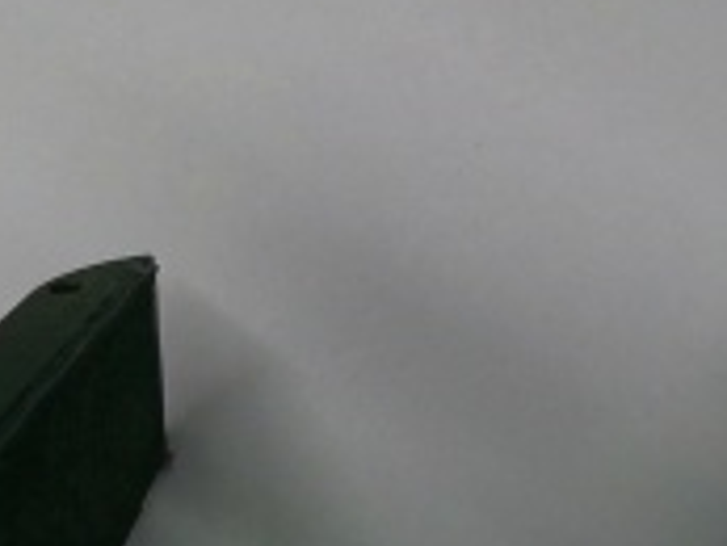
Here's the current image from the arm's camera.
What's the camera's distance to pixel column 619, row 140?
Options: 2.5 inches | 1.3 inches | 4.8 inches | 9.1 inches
4.8 inches

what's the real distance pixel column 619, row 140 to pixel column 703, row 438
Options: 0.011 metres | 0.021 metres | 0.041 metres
0.041 metres

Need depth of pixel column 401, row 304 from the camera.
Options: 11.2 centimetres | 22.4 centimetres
11.2 centimetres

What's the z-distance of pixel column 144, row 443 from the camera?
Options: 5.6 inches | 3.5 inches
3.5 inches

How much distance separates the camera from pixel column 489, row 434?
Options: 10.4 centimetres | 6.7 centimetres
10.4 centimetres

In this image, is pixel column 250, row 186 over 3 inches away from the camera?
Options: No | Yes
Yes

